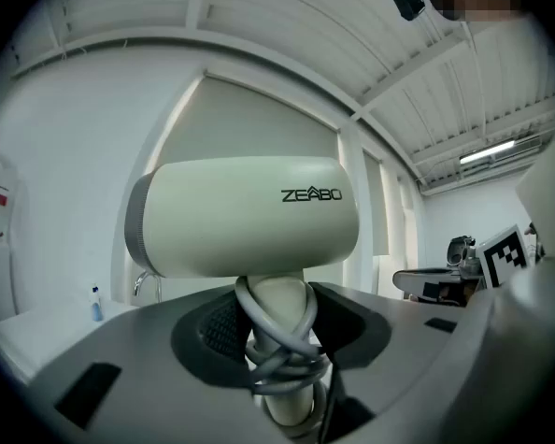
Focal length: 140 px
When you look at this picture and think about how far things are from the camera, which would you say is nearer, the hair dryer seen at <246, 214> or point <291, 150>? The hair dryer seen at <246, 214>.
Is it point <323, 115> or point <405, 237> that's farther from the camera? Point <405, 237>.
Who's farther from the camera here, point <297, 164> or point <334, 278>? Point <334, 278>.
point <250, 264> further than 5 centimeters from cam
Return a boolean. True
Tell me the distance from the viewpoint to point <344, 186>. Roughly 7.4 centimeters.
